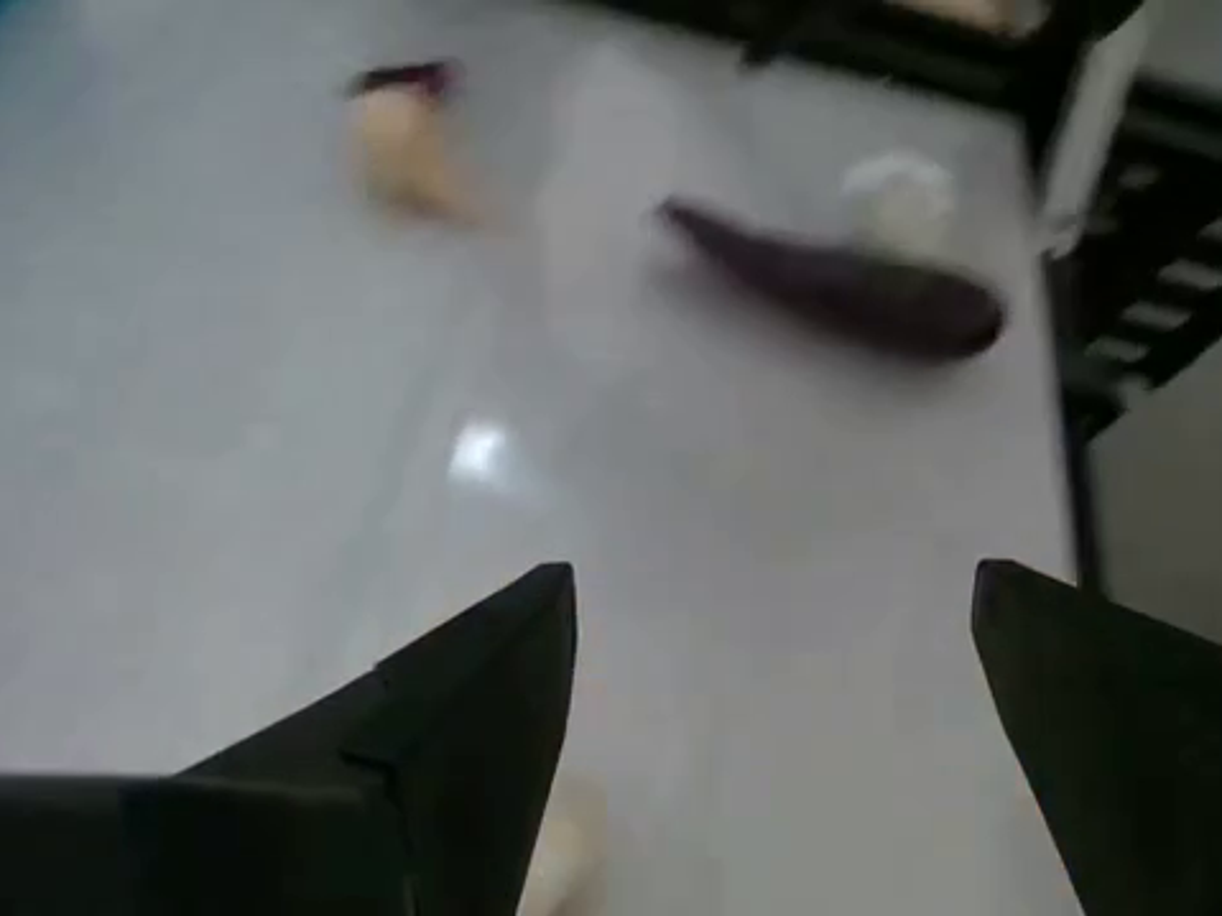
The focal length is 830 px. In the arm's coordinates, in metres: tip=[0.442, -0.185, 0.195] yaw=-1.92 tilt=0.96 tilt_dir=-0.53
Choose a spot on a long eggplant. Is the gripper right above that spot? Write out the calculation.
Long eggplant: at (843, 276)
Going straight down, the gripper lands at: (589, 848)
Gap right in the picture ≈ 0.089 m
Gap up in the picture ≈ 0.228 m
Picture right, in the arm's axes = (cos(yaw), sin(yaw)) = (cos(-1.92), sin(-1.92)) = (-0.342, -0.940)
Picture up, in the arm's axes = (-sin(yaw), cos(yaw)) = (0.940, -0.342)
Move = gap right · picture right + gap up · picture up = 0.089 · (-0.342, -0.940) + 0.228 · (0.940, -0.342) = (0.184, -0.162) m
Goal = tip + move = (0.442, -0.185) + (0.184, -0.162) = (0.626, -0.347) m
Length of the move = √(0.184² + (-0.162)²) = 0.245 m
Lined up (within 0.02 m)? 0.245 ≥ 0.02, so no
